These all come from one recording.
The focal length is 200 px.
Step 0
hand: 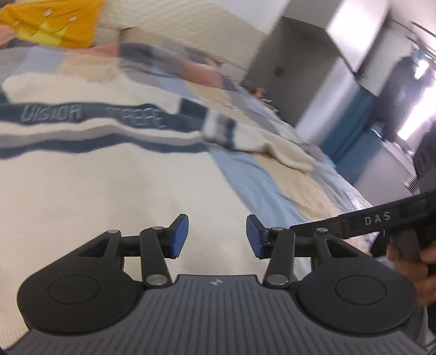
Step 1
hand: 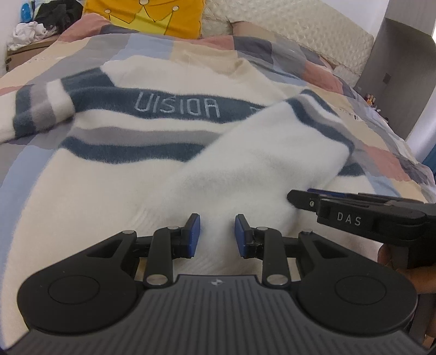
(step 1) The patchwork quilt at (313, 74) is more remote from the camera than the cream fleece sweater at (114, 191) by 626 millimeters.
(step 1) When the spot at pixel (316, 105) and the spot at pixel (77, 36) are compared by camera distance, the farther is the spot at pixel (77, 36).
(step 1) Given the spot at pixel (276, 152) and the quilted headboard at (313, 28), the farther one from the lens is the quilted headboard at (313, 28).
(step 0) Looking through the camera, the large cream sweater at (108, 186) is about 245 millimeters away.
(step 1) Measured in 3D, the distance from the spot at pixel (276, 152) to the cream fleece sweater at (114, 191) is 171 millimeters.
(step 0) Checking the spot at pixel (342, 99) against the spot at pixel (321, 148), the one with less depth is the spot at pixel (342, 99).
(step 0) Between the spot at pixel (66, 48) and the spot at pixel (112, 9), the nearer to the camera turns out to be the spot at pixel (66, 48).
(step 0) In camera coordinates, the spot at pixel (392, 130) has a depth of 1213 millimeters.
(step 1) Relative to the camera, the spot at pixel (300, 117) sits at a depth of 324 millimeters.
